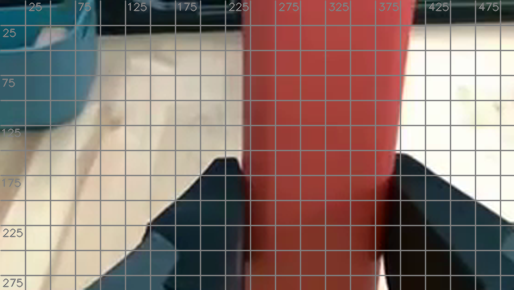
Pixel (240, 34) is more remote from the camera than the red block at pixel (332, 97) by 508 millimeters.
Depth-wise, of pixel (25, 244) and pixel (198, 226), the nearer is pixel (198, 226).
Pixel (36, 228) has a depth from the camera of 392 millimeters.
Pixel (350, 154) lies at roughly 90 millimeters from the camera.
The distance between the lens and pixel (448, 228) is 78 millimeters.
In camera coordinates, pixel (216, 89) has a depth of 515 millimeters.
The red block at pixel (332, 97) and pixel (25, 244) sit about 342 millimeters from each other.
